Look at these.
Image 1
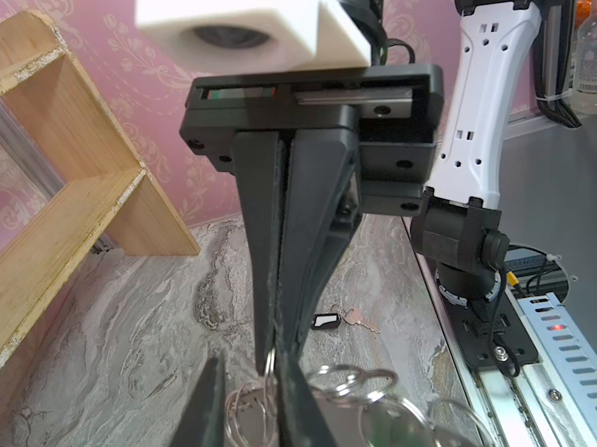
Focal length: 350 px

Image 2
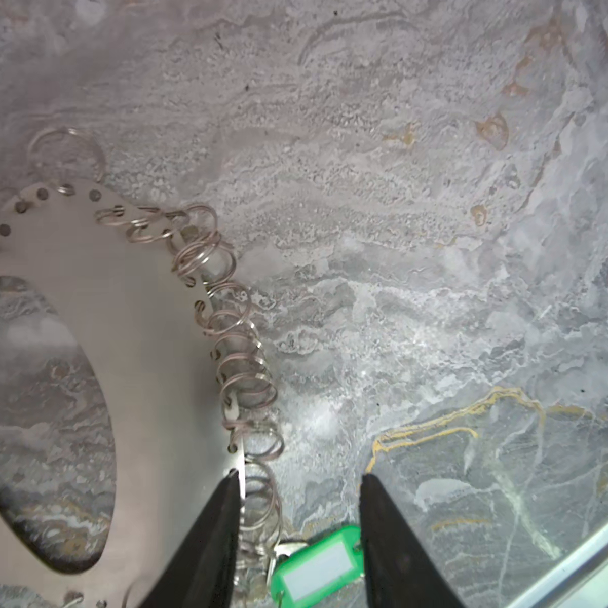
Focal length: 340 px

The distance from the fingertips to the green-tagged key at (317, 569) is 0.091m.
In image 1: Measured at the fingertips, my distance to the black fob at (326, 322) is 0.442m.
